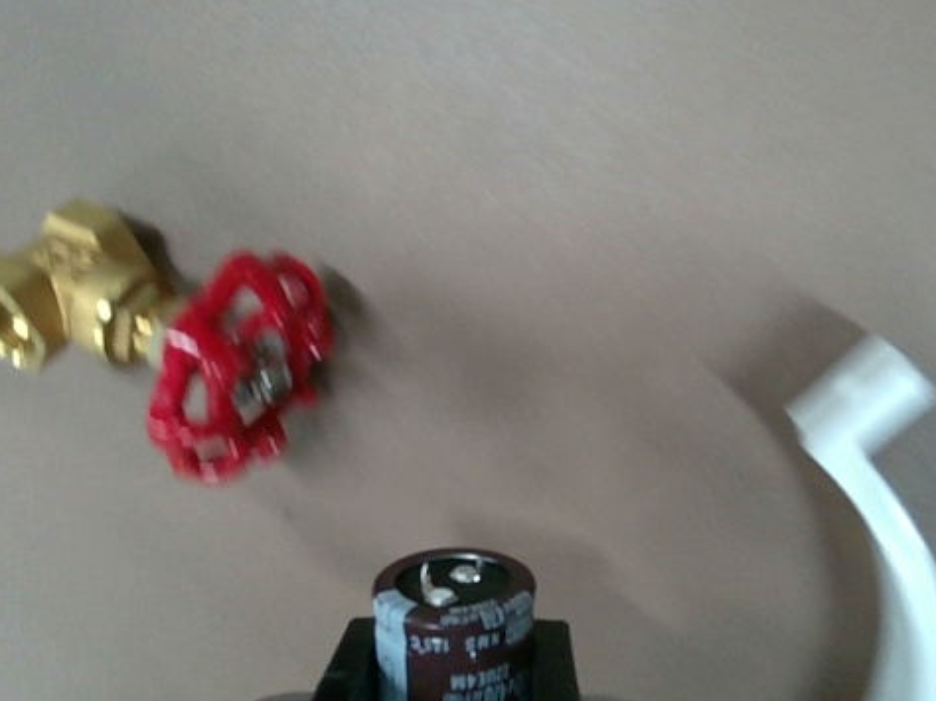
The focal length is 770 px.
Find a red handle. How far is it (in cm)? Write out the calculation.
Pixel: (245, 344)
Edge pixels: (205, 478), (276, 254)
Apparent size = √((276 - 205)² + (478 - 254)²) = 235 px
True size ≈ 4.9 cm
Distance = focal length · true size / apparent size = 770 · 4.9 / 235 = 16.1 cm
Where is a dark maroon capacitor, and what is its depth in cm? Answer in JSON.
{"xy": [451, 609], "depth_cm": 13.0}
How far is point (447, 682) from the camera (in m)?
0.131
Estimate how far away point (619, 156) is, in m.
0.167
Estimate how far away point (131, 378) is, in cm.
19.9
